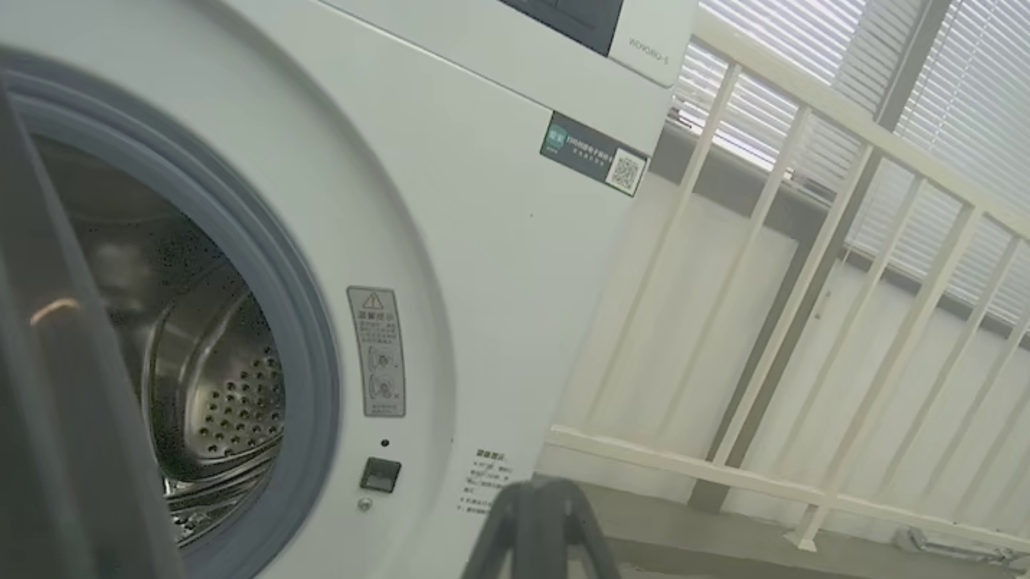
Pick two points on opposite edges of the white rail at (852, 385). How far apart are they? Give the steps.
Actual size ≈ 68.7 cm
Endpoints: (782, 500), (977, 186)
Apparent size = sqrt((977 - 782)^2 + (500 - 186)^2) = 370 px
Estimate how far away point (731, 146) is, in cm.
116.2
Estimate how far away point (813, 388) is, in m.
1.37
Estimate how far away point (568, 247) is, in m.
0.38
